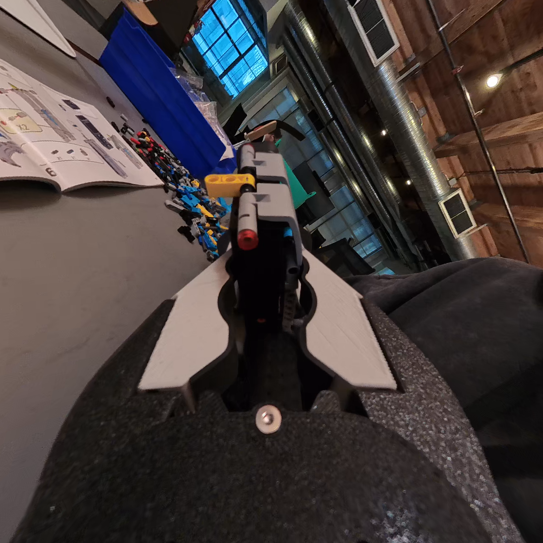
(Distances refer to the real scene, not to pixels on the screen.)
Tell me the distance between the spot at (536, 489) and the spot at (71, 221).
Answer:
41.5 cm
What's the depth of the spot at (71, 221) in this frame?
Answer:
18.1 cm
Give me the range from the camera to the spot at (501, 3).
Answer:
214.6 cm
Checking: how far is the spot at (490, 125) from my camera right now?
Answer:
296.3 cm
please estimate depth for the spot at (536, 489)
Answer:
17.4 cm
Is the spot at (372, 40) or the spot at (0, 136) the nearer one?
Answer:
the spot at (0, 136)
